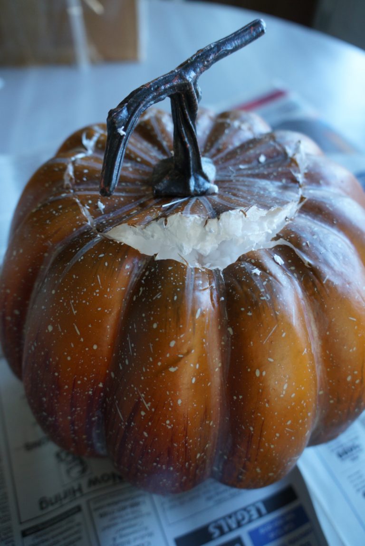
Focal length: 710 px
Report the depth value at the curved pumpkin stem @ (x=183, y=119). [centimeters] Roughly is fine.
48 cm
